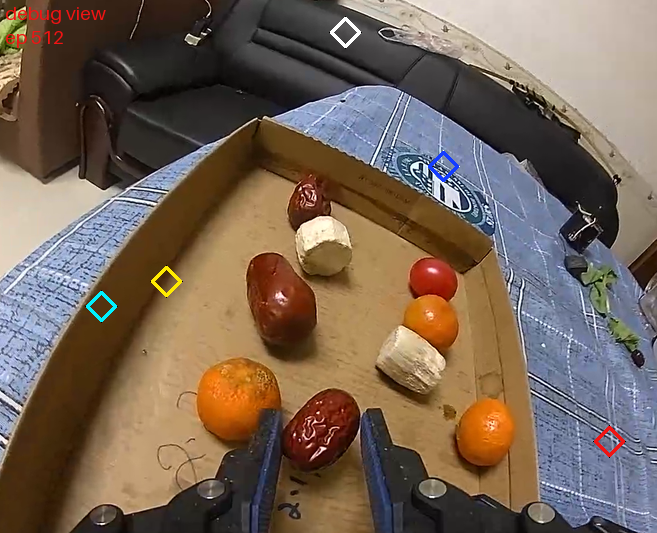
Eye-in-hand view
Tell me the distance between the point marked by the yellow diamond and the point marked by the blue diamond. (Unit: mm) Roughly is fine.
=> 396
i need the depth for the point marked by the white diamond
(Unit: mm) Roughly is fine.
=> 1172
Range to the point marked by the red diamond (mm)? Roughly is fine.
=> 234
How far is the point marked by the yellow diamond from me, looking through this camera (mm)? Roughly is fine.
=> 162
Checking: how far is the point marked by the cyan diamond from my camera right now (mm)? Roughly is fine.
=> 113
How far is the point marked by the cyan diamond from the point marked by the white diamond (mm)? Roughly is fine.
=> 1408
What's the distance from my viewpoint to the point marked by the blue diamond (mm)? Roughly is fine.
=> 453
